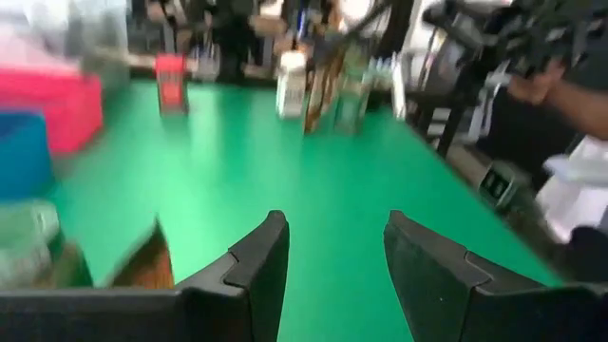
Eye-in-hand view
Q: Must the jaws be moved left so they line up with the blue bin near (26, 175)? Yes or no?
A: Yes
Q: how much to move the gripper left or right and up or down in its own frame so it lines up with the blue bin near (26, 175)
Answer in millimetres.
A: left: 288, down: 49
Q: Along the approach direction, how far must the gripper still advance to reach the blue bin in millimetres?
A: 185
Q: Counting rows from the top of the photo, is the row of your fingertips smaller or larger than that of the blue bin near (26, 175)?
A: Larger
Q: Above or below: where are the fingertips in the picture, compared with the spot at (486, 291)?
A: Above
